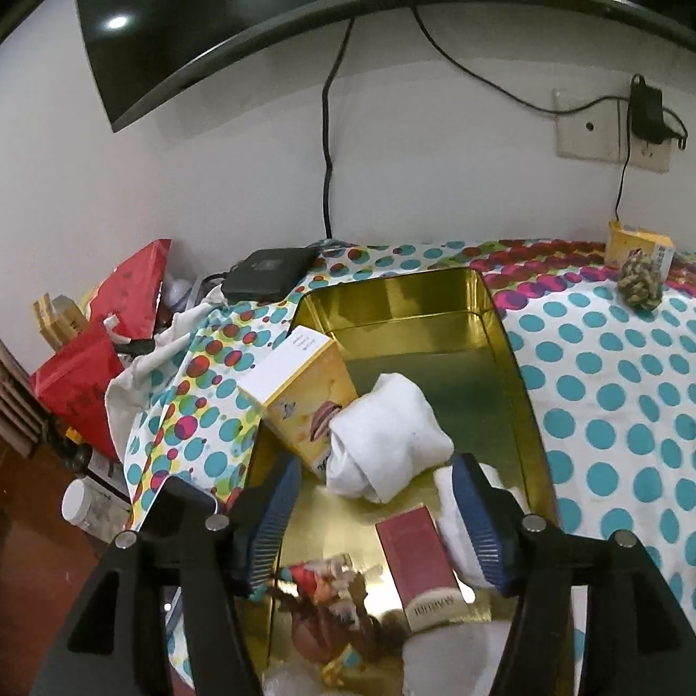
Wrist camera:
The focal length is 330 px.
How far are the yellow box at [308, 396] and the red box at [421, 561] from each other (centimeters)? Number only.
10.1

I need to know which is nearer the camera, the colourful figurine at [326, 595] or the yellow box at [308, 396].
colourful figurine

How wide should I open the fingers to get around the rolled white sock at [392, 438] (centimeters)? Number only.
6.9

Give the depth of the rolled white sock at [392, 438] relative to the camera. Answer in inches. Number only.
6.4

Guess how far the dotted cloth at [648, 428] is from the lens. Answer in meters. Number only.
0.177

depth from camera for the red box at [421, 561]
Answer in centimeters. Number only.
13.9

